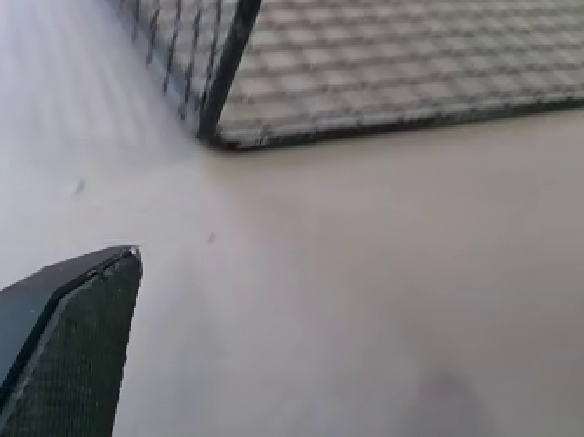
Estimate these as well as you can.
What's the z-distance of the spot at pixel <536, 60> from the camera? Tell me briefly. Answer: Its depth is about 0.22 m.
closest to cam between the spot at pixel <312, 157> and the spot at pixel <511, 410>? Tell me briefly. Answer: Going with the spot at pixel <511, 410>.
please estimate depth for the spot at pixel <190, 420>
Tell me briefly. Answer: 0.11 m, roughly.
